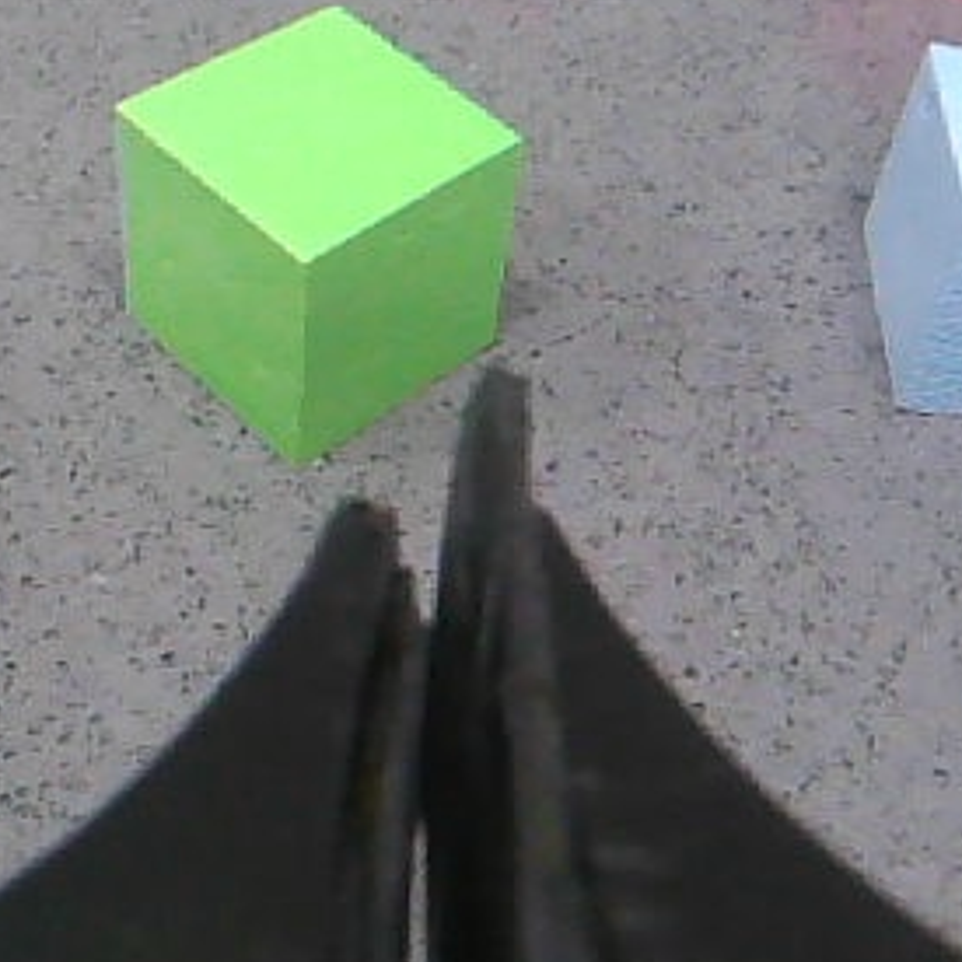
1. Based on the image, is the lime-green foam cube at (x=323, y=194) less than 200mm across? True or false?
True.
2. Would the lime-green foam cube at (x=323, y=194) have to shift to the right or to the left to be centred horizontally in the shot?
Right.
